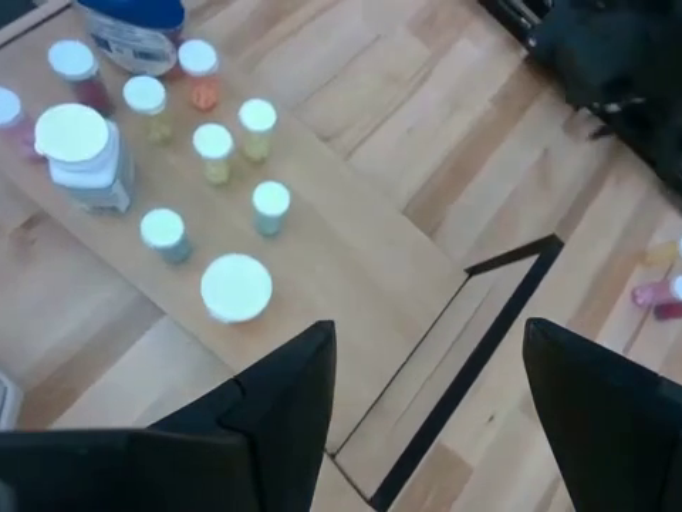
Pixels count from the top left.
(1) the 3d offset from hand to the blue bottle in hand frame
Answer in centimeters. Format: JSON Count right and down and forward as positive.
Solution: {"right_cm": -19, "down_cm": -10, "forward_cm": 26}
